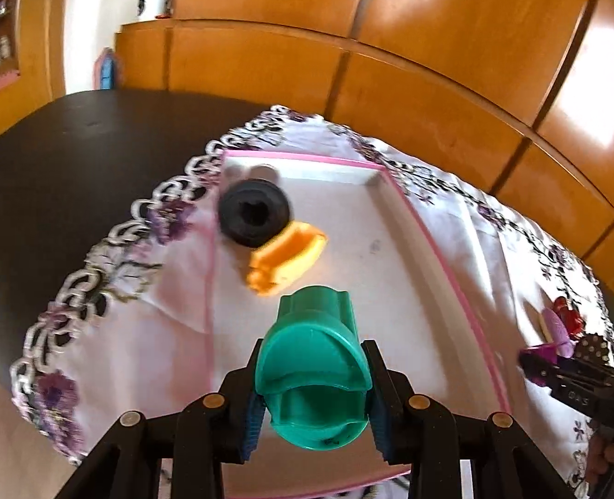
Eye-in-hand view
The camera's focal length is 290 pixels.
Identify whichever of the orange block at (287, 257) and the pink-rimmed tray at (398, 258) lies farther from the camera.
pink-rimmed tray

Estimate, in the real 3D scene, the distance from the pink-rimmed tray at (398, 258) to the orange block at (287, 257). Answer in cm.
11.6

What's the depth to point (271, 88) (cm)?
49.9

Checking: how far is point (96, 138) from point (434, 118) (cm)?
58.6

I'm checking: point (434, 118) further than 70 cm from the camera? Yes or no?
no

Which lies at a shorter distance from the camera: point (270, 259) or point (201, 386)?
point (201, 386)

